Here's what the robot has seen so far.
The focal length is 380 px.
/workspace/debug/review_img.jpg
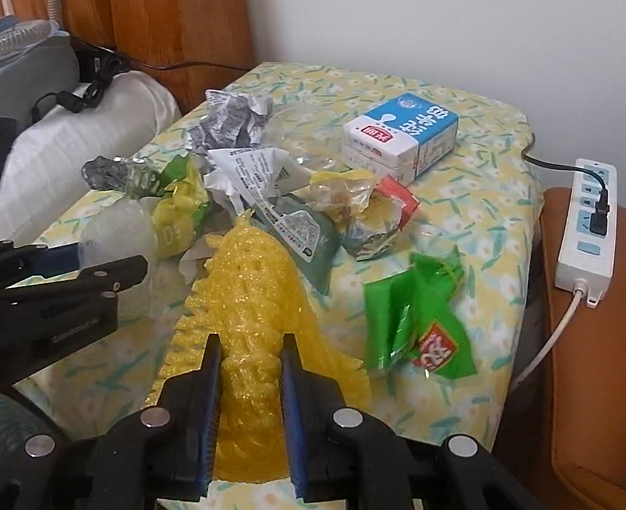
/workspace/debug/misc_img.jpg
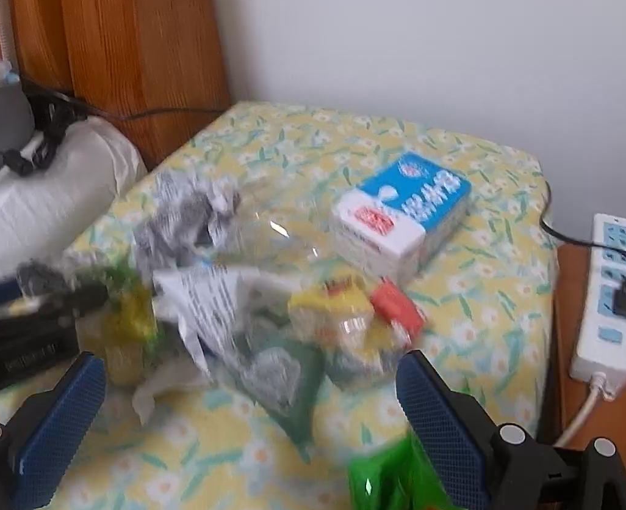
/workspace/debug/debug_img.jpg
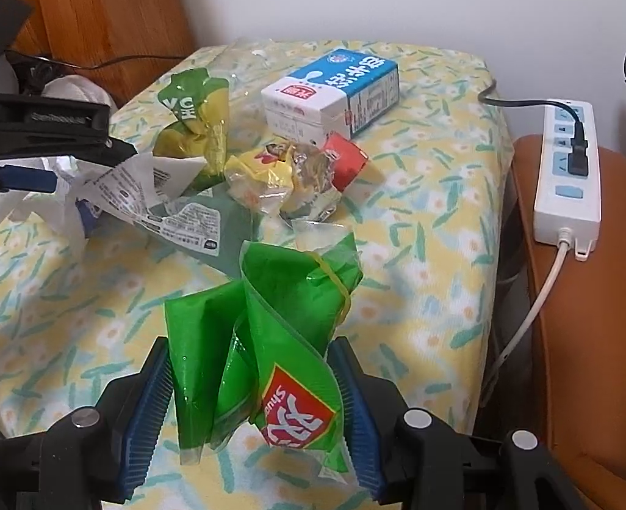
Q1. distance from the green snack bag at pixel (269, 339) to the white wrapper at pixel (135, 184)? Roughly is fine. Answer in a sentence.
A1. The distance is about 14 centimetres.

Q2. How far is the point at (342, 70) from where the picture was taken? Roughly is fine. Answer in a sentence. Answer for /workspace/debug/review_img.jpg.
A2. It's roughly 48 centimetres from the lens.

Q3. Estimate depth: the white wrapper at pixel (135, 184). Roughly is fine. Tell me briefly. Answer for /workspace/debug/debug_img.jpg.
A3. Estimated at 18 centimetres.

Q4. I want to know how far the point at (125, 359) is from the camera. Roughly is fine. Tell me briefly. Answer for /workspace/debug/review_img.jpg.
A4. 21 centimetres from the camera.

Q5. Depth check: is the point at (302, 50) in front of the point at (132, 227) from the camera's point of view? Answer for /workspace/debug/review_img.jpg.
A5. No.

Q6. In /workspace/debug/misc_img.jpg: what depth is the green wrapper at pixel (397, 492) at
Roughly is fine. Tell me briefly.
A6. About 14 centimetres from the camera.

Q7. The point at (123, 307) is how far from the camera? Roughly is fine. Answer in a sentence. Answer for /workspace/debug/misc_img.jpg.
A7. The depth is 20 centimetres.

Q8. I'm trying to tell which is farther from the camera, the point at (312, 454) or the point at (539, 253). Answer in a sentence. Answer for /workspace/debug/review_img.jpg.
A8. It would be the point at (539, 253).

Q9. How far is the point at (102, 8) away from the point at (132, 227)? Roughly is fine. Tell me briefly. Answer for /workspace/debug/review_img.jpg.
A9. Looks like 41 centimetres.

